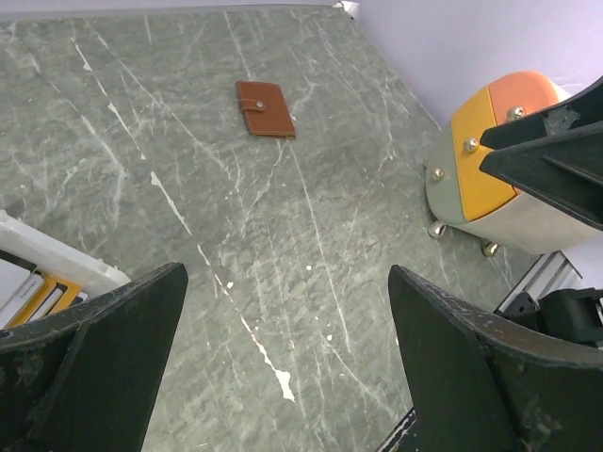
- which is deeper the spot at 105,394 or the spot at 88,39
- the spot at 88,39
- How far does the spot at 574,169 lie from the point of view of this shot? (Unit: cm)
- 22.1 cm
- Tell me how far into the scene the spot at 142,317 sits, measured from the camera. (Unit: cm)
- 11.5 cm
- Can you measure the spot at 373,121 to the spot at 574,169? (Unit: cm)
- 51.6 cm
- How far away does the spot at 44,277 sit from the point where this was shot? (Unit: cm)
- 35.3 cm
- Give me the depth of the spot at 425,217. (Unit: cm)
- 64.4 cm
